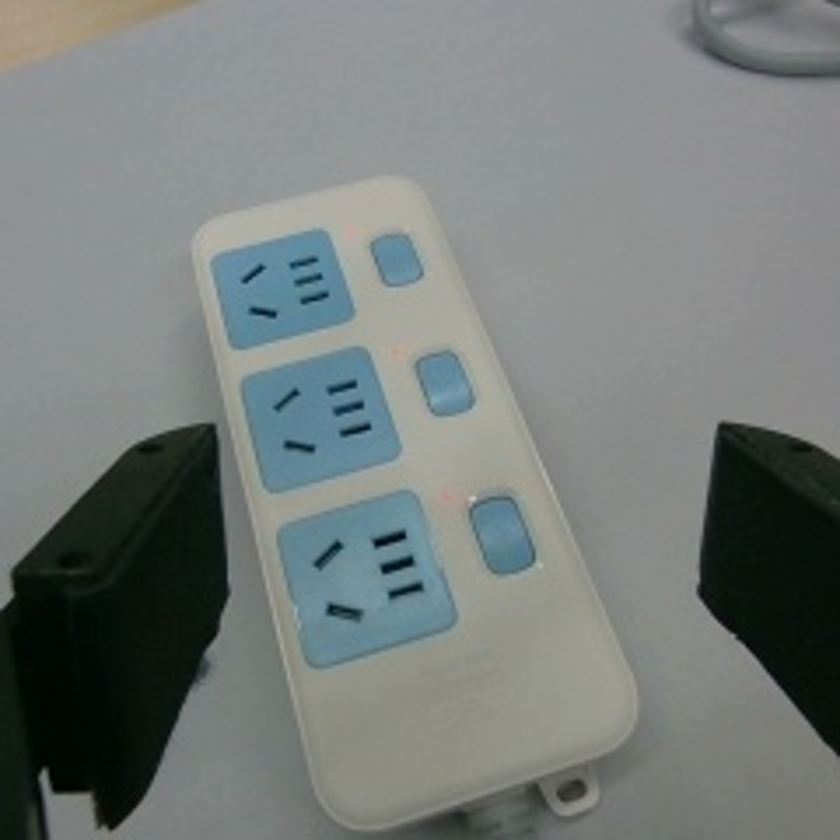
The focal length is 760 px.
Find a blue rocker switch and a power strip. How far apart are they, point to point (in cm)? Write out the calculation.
Blue rocker switch: at (495, 516), depth ≈ 17.8 cm
Power strip: at (460, 677), depth ≈ 16.1 cm
Gap across the image ≈ 3.4 cm
Depth gap = 17.8 − 16.1 = 1.7 cm
Distance = √(gap across the image² + depth gap²) = √(3.4² + 1.7²) = 3.8 cm
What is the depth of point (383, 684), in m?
0.161
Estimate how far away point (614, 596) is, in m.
0.198
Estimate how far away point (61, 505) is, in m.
0.212
